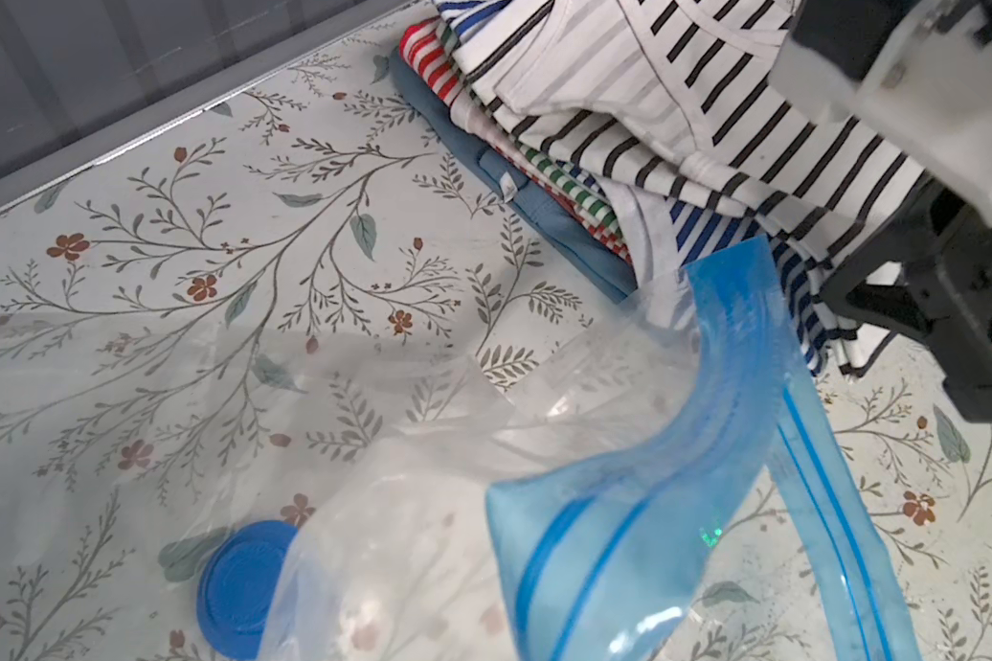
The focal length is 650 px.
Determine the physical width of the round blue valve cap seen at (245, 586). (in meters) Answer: 0.031 meters.
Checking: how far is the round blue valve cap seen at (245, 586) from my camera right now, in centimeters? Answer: 27.2 centimeters.
